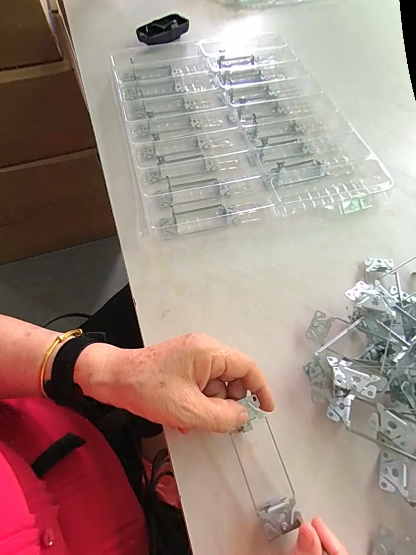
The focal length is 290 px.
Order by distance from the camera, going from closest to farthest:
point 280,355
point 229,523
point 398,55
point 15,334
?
point 229,523 → point 15,334 → point 280,355 → point 398,55

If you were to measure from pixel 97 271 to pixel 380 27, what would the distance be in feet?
3.88

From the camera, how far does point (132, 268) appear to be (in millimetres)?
353

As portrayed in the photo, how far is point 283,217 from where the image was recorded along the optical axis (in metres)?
0.39

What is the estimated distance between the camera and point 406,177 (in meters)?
0.43

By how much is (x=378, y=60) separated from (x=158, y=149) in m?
0.53

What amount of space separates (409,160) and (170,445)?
519 millimetres

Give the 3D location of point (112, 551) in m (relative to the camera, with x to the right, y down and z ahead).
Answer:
(-0.092, 0.263, 0.277)

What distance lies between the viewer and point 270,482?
0.26m

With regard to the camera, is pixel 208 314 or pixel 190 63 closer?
pixel 208 314

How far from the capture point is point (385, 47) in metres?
0.62

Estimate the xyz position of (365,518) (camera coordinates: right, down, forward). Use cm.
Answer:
(13.4, 20.5, 24.5)

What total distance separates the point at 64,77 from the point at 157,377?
2.633ft

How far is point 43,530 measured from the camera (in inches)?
8.89

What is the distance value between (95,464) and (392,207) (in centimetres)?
49.9

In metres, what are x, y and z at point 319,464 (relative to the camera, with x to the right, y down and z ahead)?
(0.102, 0.171, 0.263)

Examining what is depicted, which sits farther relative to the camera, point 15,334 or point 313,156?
point 313,156

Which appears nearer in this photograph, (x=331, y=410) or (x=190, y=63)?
(x=331, y=410)

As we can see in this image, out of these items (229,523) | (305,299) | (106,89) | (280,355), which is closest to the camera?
(229,523)

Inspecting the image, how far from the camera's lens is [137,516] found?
1.064 feet

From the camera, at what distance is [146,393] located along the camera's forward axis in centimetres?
22.2

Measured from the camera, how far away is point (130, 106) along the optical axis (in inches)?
18.82

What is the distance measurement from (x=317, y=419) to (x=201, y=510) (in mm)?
132
